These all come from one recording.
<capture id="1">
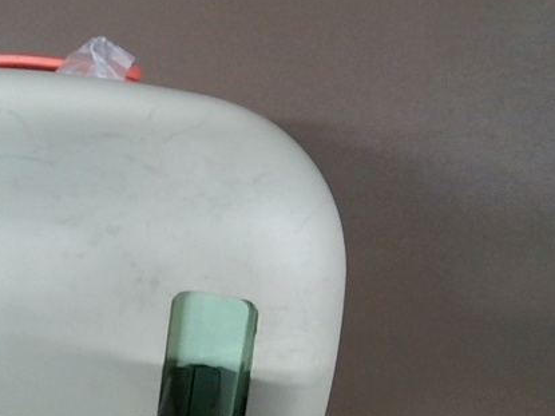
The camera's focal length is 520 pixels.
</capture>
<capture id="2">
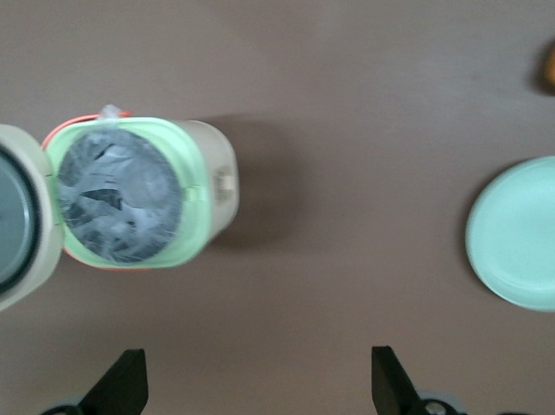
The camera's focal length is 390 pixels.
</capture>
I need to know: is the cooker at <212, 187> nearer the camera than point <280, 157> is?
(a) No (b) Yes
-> b
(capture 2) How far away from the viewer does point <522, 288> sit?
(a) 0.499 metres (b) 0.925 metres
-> a
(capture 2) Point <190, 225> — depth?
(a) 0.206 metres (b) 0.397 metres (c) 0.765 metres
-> b
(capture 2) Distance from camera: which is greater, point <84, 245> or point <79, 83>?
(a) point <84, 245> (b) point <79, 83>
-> b
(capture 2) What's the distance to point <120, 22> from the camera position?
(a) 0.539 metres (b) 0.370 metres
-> a
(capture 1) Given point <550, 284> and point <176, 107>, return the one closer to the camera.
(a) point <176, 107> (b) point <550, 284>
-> a
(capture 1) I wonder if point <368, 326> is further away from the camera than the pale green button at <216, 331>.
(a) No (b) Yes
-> b
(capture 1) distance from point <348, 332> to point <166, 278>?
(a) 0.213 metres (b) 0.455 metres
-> a
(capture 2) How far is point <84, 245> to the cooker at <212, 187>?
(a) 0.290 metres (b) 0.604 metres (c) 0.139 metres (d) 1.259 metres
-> c
